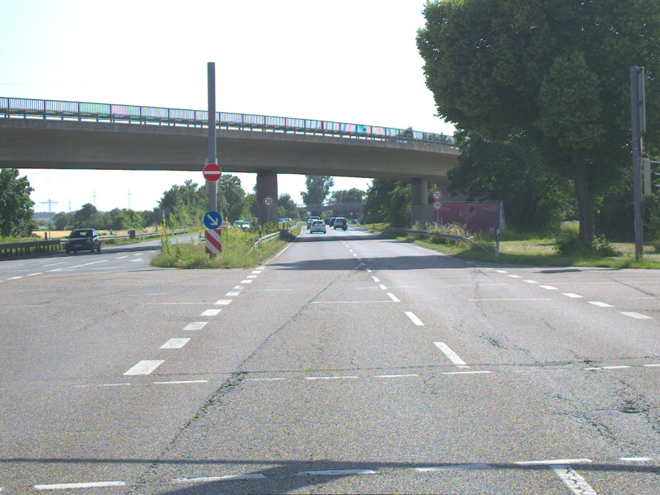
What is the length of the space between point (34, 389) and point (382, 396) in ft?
10.4

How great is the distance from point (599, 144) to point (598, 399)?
41630 millimetres

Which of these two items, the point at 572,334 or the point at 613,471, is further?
the point at 572,334

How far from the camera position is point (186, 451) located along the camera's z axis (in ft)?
30.5

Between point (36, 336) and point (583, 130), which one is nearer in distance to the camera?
point (36, 336)

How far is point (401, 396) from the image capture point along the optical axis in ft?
40.1

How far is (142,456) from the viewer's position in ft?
30.0

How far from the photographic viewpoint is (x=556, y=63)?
53.1 meters

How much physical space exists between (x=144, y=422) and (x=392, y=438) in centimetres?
200

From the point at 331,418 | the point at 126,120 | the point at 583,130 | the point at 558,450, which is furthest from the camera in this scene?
the point at 126,120

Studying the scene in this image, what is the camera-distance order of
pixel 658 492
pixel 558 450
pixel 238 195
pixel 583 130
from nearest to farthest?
1. pixel 658 492
2. pixel 558 450
3. pixel 238 195
4. pixel 583 130

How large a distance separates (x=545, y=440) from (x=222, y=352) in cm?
711

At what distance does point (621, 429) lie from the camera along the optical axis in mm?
10376

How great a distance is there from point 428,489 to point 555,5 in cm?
4677

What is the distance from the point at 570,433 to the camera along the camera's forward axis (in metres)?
10.1

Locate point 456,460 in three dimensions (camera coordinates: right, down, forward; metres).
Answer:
(0.81, 1.35, 9.04)

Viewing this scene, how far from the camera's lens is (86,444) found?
31.6 ft

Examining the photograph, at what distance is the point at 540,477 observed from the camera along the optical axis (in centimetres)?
839

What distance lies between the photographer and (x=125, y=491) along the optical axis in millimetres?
7900

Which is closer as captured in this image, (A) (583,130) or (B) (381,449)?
(B) (381,449)

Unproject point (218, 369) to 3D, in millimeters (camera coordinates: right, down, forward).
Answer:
(-1123, 1228, 14274)

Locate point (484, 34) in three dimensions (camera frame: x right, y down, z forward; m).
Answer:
(5.91, -8.12, 54.00)

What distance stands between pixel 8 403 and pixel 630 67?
1722 inches
